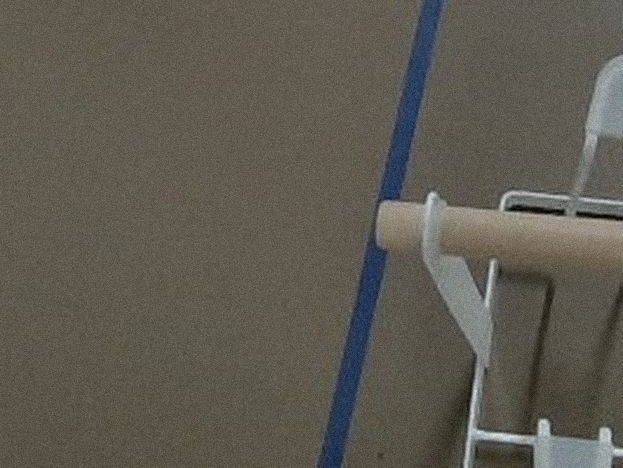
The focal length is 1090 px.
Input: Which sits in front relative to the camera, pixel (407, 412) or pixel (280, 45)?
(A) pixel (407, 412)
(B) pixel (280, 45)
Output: (A) pixel (407, 412)
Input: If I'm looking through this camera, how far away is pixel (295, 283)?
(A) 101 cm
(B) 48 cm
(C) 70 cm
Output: (B) 48 cm
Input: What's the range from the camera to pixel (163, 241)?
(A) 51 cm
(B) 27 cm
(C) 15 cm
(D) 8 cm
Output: (A) 51 cm
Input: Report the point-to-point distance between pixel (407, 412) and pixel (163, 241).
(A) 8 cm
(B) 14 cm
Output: (B) 14 cm
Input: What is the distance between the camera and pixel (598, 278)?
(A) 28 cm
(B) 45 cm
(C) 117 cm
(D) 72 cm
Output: (B) 45 cm
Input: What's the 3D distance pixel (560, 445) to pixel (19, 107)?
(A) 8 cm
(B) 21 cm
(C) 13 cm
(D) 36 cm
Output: (D) 36 cm
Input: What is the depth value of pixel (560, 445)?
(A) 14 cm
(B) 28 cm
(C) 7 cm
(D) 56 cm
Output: (B) 28 cm
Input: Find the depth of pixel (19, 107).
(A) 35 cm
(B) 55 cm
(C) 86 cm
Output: (B) 55 cm
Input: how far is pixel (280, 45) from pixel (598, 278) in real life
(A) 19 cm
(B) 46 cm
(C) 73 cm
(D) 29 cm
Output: (A) 19 cm
